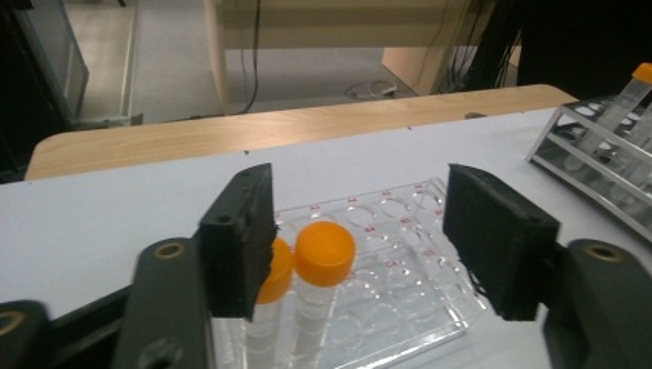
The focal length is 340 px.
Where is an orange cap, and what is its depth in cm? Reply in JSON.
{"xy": [325, 248], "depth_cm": 11.1}
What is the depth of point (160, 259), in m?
0.066
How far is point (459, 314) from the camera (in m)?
0.206
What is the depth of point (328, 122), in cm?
44.0
